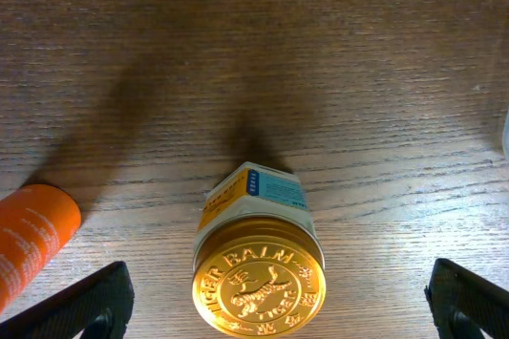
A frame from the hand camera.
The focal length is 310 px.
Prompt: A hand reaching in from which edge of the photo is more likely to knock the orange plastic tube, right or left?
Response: left

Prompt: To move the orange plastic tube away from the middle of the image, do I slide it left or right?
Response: left

